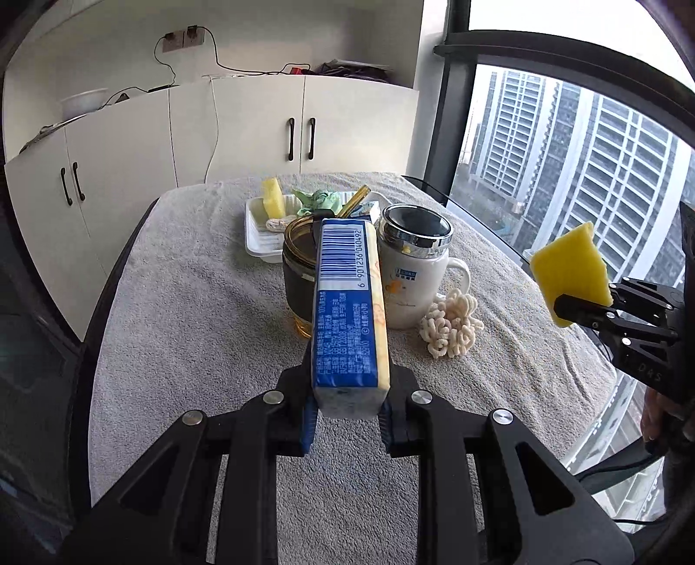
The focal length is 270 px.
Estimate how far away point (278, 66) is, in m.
0.814
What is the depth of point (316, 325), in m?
0.085
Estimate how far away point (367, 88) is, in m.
0.654
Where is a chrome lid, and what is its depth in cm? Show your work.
Pixel: (415, 223)
Opposite edges: (380, 219), (450, 242)
Span in pixels = sqrt((450 - 380)^2 + (242 - 219)^2) = 74 px
Real span: about 7.0 cm
Depth = focal length * real span / span in pixels = 270 * 7.0 / 74 = 25.5 cm
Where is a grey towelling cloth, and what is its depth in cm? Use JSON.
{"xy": [196, 304], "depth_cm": 29.3}
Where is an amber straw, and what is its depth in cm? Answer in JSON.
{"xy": [354, 201], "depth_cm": 21.3}
